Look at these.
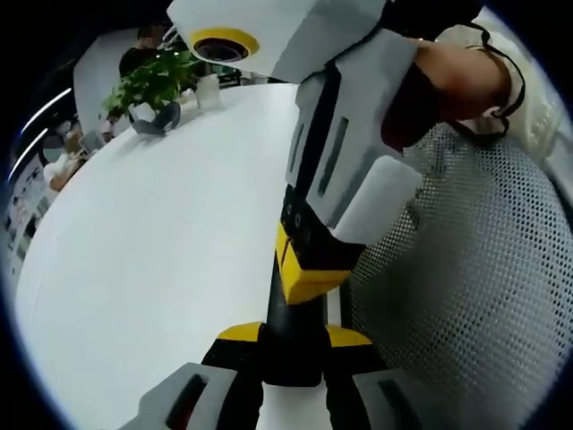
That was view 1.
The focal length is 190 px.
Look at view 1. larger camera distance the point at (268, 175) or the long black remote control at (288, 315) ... the point at (268, 175)
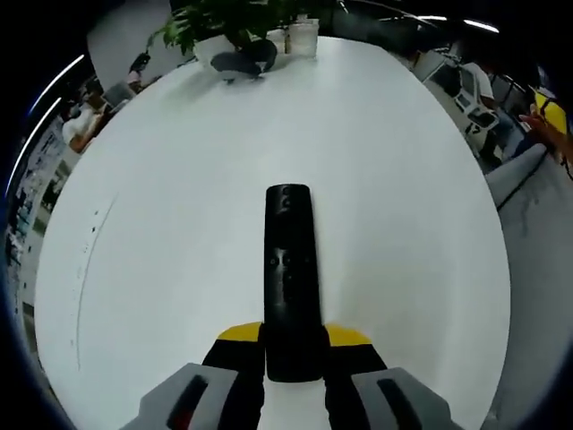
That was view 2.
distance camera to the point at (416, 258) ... 14.4 centimeters
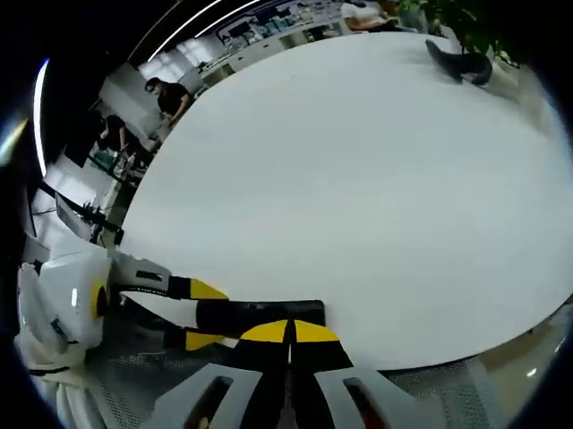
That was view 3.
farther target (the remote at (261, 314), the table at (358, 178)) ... the table
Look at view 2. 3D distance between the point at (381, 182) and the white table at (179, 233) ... 20.9 centimeters
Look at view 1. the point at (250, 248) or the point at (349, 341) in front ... the point at (349, 341)
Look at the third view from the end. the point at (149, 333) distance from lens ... 10.6 centimeters
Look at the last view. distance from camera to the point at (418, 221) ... 14.7 centimeters
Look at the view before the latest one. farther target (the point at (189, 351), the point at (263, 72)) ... the point at (263, 72)
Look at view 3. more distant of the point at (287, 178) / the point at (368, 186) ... the point at (287, 178)
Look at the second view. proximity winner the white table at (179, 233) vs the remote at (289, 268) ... the remote
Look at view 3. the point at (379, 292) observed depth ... 14.0 centimeters
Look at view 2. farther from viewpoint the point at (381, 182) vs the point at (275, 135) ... the point at (275, 135)
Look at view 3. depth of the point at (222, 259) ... 22.5 centimeters
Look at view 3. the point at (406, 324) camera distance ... 11.9 centimeters
